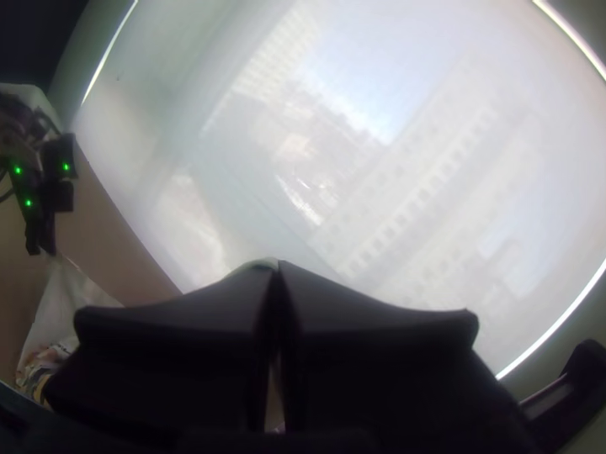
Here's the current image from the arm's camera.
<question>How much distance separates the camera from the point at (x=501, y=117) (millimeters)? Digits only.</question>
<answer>537</answer>
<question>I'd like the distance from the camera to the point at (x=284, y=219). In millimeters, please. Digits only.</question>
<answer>769</answer>
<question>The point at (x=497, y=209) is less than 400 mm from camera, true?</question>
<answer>Nope</answer>
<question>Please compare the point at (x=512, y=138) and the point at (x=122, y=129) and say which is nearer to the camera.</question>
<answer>point at (x=512, y=138)</answer>
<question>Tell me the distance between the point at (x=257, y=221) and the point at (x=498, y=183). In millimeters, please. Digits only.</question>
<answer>643</answer>
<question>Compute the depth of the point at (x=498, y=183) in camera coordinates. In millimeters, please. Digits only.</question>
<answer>573</answer>
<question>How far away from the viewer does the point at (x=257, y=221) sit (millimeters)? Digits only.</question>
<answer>795</answer>
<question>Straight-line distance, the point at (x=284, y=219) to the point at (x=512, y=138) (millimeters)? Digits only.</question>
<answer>632</answer>
